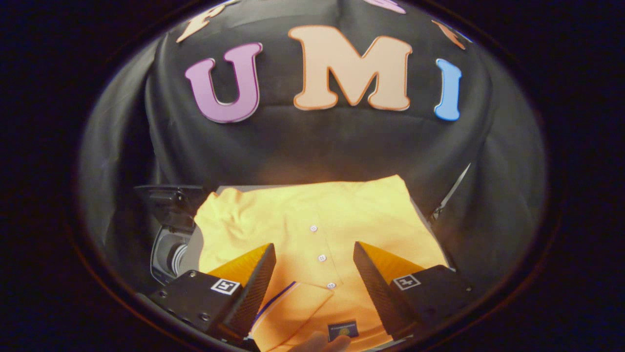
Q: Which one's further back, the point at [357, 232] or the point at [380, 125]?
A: the point at [380, 125]
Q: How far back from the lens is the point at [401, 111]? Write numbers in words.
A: thirty-nine centimetres
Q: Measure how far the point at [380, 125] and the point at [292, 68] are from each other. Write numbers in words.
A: thirty-two centimetres
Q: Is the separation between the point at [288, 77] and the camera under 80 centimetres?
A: yes
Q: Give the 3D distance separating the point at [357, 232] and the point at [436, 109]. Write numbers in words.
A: fifty-three centimetres
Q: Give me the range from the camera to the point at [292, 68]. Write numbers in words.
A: thirty-one centimetres
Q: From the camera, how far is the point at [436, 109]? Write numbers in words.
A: thirty-seven centimetres
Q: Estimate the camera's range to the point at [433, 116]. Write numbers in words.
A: thirty-nine centimetres
